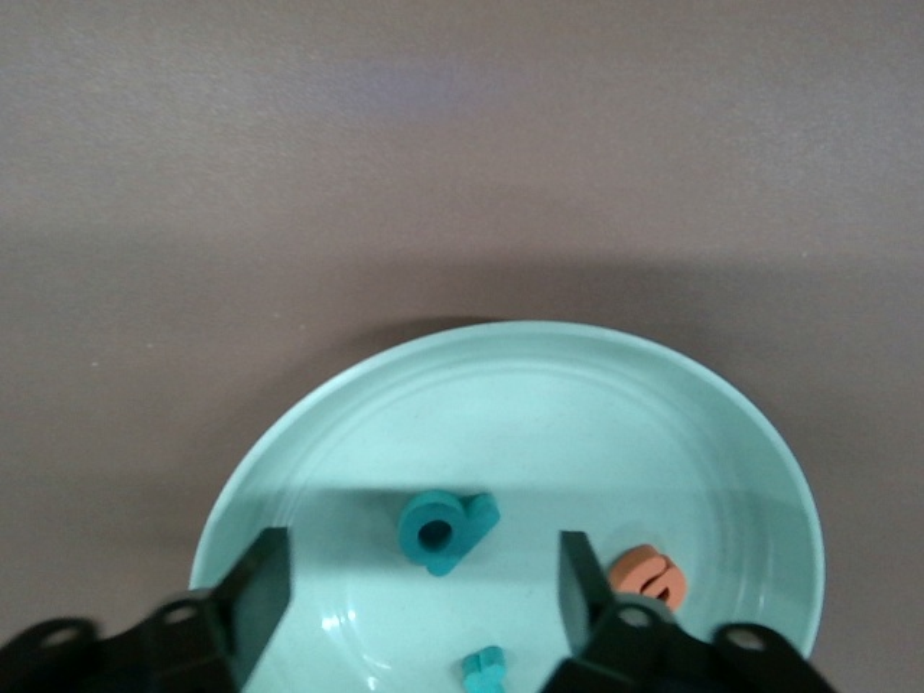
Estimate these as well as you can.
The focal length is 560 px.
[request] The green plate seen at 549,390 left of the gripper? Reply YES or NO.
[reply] NO
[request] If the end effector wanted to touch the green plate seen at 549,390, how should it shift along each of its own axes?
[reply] 3.6 cm to the right, 4.6 cm up and 1.3 cm forward
